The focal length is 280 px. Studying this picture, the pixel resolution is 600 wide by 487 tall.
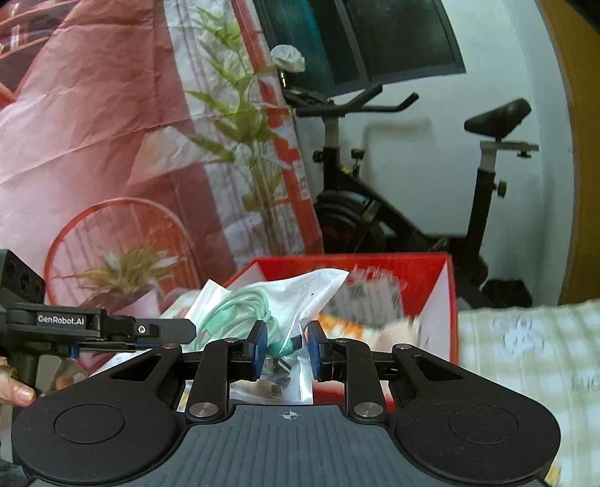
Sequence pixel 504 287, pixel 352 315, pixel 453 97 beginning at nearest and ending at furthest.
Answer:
1. pixel 352 315
2. pixel 453 97
3. pixel 504 287

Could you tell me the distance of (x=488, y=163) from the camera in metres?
0.65

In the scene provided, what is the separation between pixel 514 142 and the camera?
0.56 meters

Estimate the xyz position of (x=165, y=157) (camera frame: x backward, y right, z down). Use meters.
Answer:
(-0.629, -0.309, -0.263)

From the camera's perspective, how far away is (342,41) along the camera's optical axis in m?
1.09

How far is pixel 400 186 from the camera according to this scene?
1.15m

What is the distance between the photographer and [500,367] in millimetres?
263

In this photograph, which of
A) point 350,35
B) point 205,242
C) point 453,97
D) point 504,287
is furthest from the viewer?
point 350,35

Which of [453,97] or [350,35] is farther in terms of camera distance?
[350,35]

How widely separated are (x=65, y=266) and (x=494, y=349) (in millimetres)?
804

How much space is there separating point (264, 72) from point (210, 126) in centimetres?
31.8

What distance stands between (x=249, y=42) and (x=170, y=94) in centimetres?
38.6

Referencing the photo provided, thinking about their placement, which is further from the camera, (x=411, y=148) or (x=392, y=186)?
(x=392, y=186)

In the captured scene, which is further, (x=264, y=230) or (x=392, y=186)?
(x=392, y=186)

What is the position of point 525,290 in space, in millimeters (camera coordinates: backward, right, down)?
(-871, 1022, 125)

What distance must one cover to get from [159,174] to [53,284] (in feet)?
1.23

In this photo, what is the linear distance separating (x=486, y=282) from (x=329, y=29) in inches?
59.02

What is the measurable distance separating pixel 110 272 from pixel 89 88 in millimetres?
457

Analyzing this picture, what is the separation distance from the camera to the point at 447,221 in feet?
3.50

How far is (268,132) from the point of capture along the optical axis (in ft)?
2.80

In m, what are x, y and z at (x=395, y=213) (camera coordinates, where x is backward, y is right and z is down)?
(-0.956, 0.391, -0.174)

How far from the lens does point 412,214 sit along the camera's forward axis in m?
1.17

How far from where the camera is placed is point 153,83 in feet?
1.84
